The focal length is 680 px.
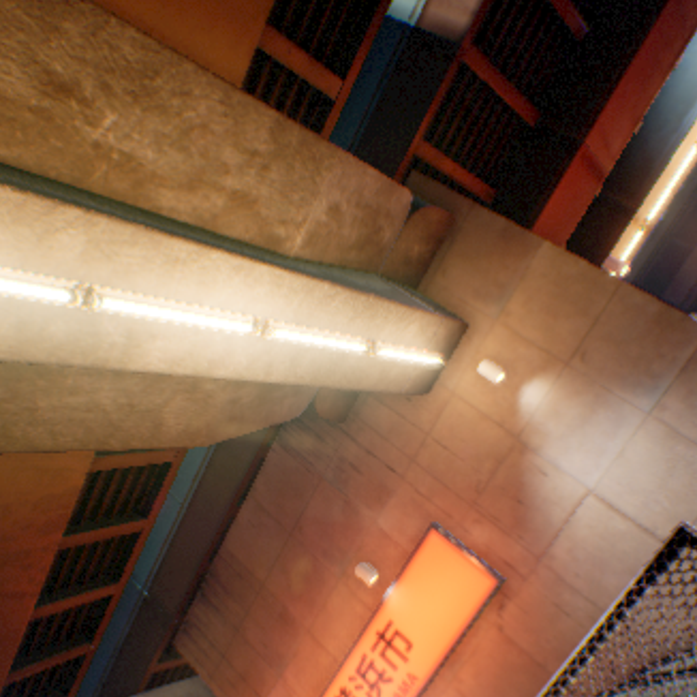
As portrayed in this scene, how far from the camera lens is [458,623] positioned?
1184 cm

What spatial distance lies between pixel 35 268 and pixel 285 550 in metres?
9.97

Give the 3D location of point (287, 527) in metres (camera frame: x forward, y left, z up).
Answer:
(14.44, 1.33, -3.94)

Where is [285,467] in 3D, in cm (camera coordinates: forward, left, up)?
(1463, 137, -265)

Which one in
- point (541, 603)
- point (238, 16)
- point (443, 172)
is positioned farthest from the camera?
point (443, 172)

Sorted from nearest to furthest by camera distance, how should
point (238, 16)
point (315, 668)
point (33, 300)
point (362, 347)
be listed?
point (33, 300), point (238, 16), point (362, 347), point (315, 668)

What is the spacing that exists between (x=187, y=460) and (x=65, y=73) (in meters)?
11.5

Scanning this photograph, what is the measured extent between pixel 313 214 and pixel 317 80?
315 centimetres

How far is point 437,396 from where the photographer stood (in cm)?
1282

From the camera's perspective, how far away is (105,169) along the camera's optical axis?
6.73 metres

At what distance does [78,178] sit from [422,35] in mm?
9212

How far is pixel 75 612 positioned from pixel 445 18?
13.8 m

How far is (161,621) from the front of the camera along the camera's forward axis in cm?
1647

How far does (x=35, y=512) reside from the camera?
919 centimetres

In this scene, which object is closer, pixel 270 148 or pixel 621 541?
pixel 270 148

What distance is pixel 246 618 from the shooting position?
48.7 ft

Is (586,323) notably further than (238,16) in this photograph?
Yes

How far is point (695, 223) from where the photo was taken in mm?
35002

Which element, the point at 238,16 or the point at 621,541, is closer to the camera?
the point at 238,16

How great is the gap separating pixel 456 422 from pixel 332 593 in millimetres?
4516

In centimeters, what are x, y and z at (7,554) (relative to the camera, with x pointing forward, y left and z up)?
(918, 482, -293)

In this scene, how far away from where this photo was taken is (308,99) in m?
11.7

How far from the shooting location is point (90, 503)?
12325 mm
